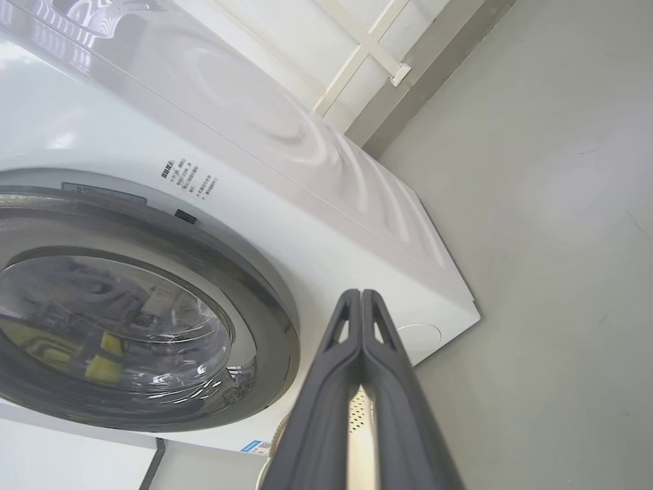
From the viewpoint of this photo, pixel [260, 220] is 35.0 centimeters away.
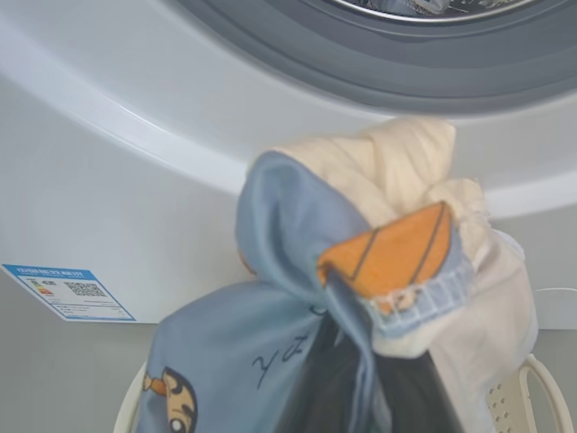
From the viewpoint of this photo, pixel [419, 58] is 19.4 centimeters away.
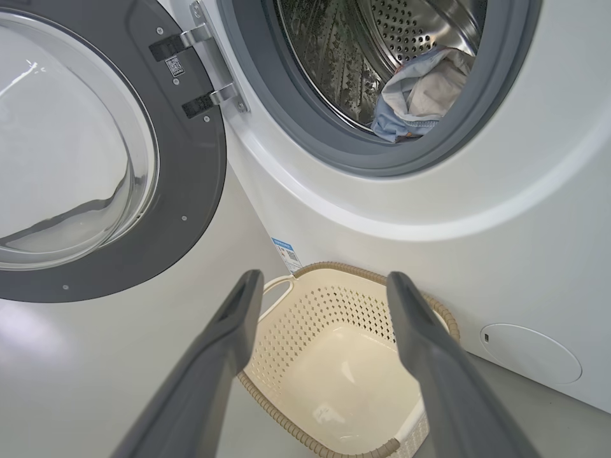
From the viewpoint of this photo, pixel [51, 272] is 42.4 centimeters away.
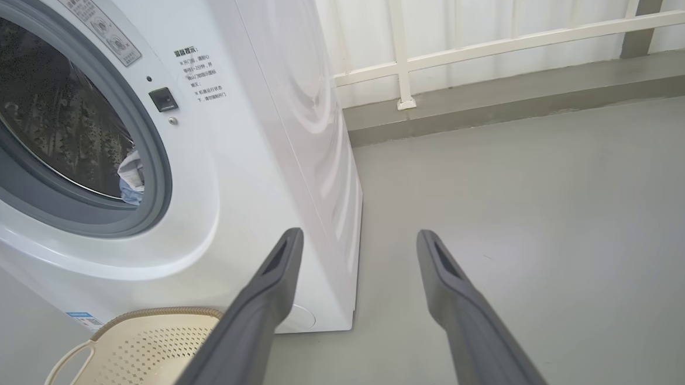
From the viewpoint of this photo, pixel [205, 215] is 36.5 centimeters away.
